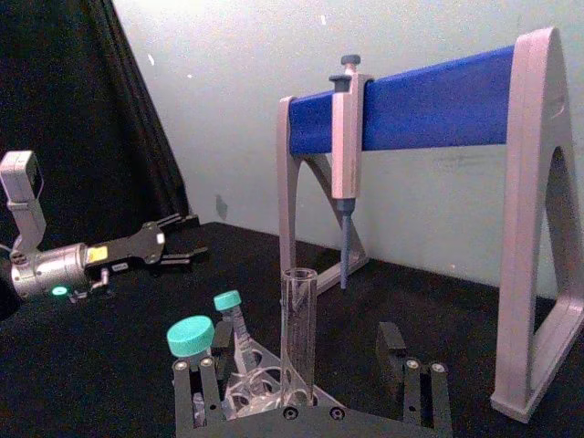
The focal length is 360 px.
<question>Roughly how far is pixel (249, 197) from pixel (110, 415) in the actual scene?
(1) 904 millimeters
(2) 539 millimeters</question>
<answer>2</answer>
<question>please estimate depth for pixel (505, 47)
(1) 396 millimeters
(2) 105 millimeters
(3) 254 millimeters
(4) 163 millimeters</question>
<answer>3</answer>
<question>what is distance of pixel (146, 88) to the camera
(1) 1036 millimeters
(2) 545 millimeters</question>
<answer>1</answer>
<question>Which of pixel (249, 197) or pixel (43, 364) is the shorter distance from the camera?
(1) pixel (43, 364)
(2) pixel (249, 197)</question>
<answer>1</answer>
